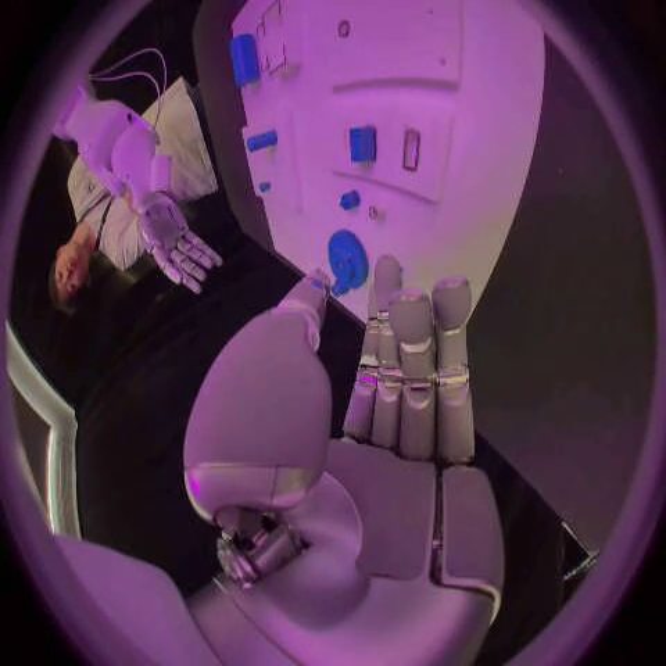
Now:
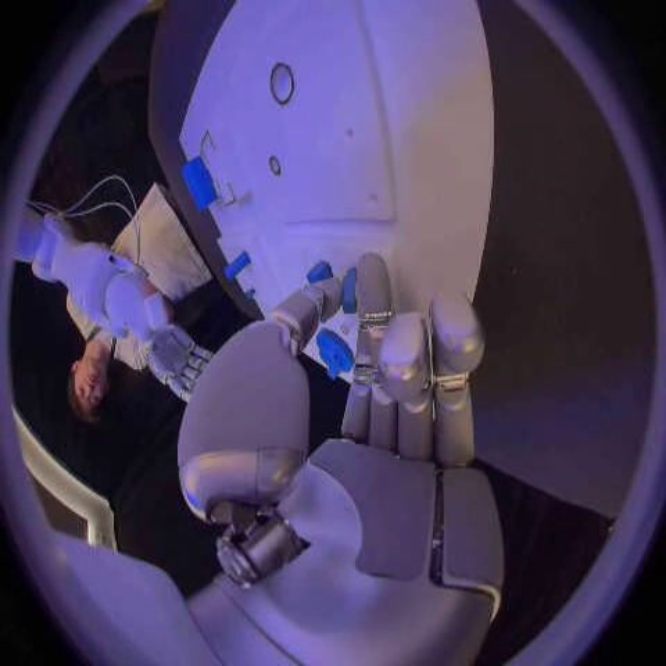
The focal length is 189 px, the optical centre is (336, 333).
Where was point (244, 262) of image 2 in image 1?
[270, 140]
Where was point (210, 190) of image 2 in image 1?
[252, 69]
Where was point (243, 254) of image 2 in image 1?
[271, 132]
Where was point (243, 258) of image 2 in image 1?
[270, 136]
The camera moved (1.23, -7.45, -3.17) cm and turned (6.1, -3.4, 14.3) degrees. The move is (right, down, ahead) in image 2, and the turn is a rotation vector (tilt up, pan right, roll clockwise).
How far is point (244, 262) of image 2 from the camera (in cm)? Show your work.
Same point in image 1: (270, 140)
Lens distortion: too large to triangulate
Depth by eye ≈ 24.4 cm
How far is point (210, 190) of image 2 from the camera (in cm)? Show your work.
Same point in image 1: (252, 69)
Lens distortion: too large to triangulate
Depth by eye ≈ 20.5 cm
